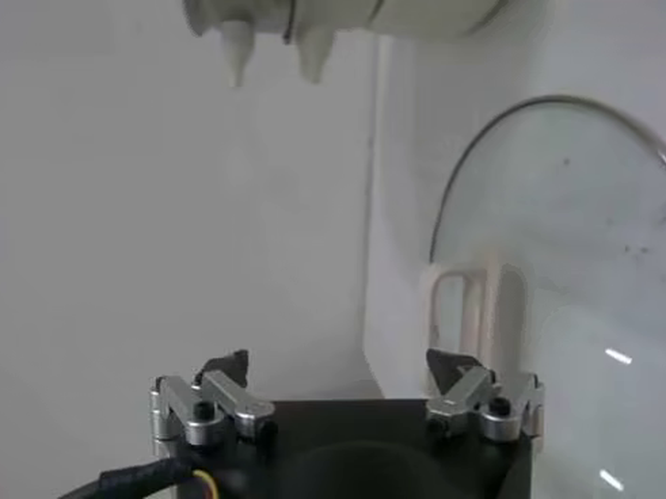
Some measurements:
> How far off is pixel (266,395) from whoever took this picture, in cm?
That's 72.1 cm.
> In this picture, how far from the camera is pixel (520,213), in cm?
30.4 cm, roughly.
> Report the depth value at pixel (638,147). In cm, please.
Maybe 21.6 cm.
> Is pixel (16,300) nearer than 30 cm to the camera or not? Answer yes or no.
no
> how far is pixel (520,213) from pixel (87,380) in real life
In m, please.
Around 0.662 m, point to point.
